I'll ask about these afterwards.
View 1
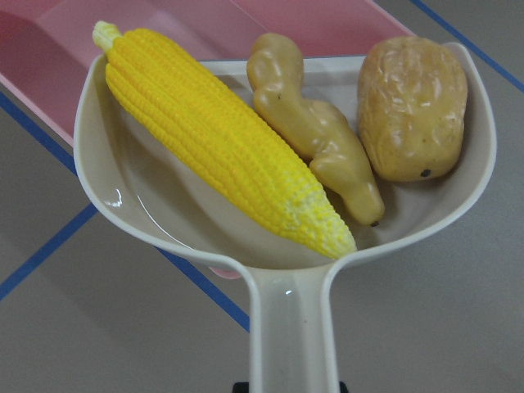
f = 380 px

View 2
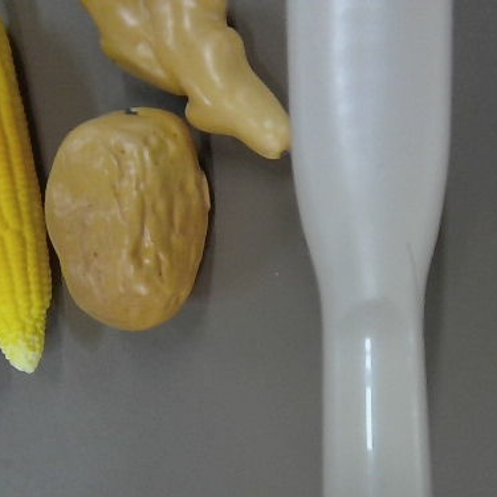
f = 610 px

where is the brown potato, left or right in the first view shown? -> Right.
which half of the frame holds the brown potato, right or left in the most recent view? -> Left.
